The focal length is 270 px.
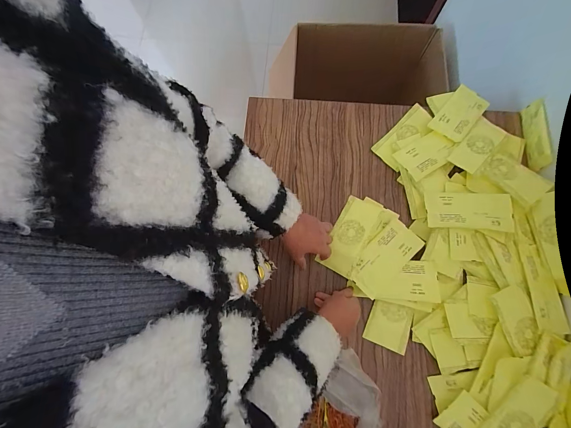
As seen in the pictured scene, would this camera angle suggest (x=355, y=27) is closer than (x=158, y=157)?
No

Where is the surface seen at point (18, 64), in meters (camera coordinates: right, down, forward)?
(-0.123, -0.069, 0.123)

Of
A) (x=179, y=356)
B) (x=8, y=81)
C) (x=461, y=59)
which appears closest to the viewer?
(x=8, y=81)

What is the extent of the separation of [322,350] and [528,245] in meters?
0.52

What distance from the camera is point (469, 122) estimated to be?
2.170 ft

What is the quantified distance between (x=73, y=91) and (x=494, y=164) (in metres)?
0.77

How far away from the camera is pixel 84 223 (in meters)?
0.14

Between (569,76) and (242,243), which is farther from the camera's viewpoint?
(569,76)

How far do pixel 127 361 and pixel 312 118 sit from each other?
0.65m

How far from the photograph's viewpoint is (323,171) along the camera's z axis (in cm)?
65.7

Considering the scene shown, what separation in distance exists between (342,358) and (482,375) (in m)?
0.28

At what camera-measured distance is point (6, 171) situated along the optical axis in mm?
116

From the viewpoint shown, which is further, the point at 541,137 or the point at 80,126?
the point at 541,137

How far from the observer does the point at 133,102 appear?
0.550ft

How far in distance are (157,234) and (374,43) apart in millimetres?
1258

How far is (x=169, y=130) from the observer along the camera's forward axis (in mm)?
200

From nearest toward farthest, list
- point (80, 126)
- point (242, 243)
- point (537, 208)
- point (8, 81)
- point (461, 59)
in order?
point (8, 81) → point (80, 126) → point (242, 243) → point (537, 208) → point (461, 59)

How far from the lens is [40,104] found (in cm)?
12.7

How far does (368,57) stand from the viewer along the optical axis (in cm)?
114.8

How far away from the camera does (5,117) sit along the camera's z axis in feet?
0.39

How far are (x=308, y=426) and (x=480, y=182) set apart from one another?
0.64 metres

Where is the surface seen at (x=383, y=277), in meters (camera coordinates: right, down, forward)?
(0.207, 0.136, 0.567)

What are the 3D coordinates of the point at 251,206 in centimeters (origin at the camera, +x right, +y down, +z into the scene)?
(-5.4, -1.2, 42.4)
